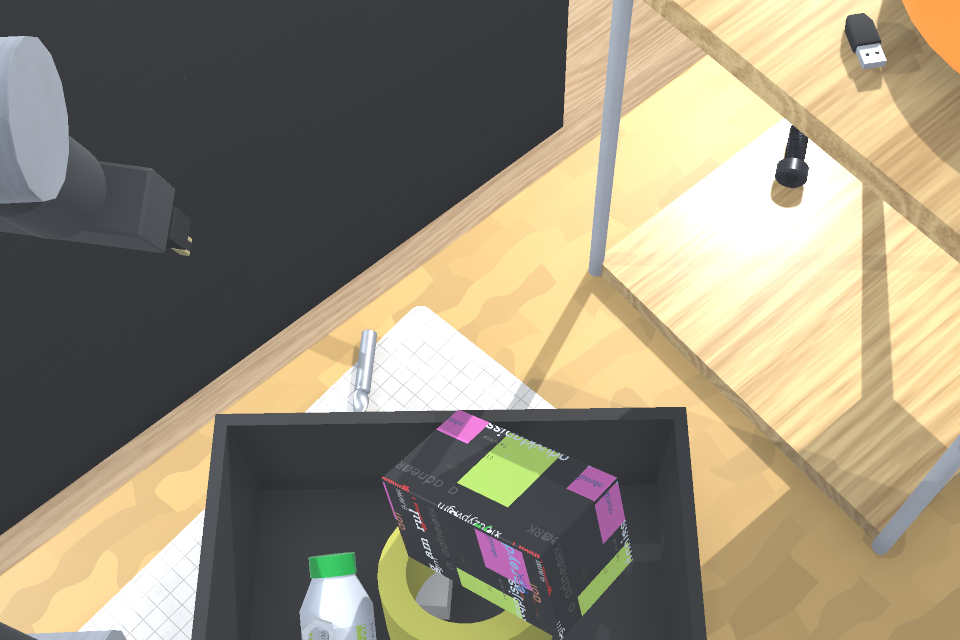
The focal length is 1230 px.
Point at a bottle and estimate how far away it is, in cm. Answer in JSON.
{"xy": [337, 599], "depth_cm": 77.4}
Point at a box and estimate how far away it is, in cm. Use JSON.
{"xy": [511, 520], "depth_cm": 67.5}
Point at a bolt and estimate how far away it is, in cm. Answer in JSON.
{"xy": [793, 161], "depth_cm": 95.8}
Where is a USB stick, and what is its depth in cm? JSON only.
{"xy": [864, 40], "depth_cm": 63.1}
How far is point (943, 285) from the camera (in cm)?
93.0
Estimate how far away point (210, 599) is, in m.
0.73
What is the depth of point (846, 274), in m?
0.94
